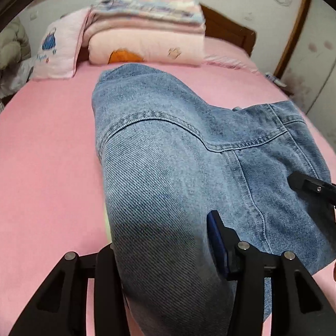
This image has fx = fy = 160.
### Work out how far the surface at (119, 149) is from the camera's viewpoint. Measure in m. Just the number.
0.112

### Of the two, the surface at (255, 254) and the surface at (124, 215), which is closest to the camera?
surface at (255, 254)

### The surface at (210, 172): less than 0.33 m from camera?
yes

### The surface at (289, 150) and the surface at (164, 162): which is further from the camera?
surface at (289, 150)

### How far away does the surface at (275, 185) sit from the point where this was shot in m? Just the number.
0.156

